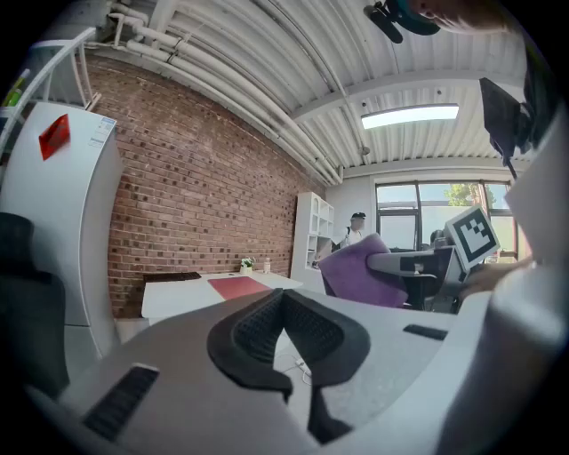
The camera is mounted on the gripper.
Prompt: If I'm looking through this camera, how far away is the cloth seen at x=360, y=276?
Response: Roughly 0.20 m

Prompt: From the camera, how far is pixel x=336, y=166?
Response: Roughly 2.89 m

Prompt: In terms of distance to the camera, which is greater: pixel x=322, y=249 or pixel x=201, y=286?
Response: Pixel x=322, y=249

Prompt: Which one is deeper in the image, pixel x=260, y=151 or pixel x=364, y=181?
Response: Pixel x=364, y=181

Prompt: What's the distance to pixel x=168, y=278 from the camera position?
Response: Roughly 0.76 m

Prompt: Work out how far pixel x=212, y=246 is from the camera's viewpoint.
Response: Roughly 1.17 m

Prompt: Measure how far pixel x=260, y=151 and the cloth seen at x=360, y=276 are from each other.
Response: Roughly 1.83 m

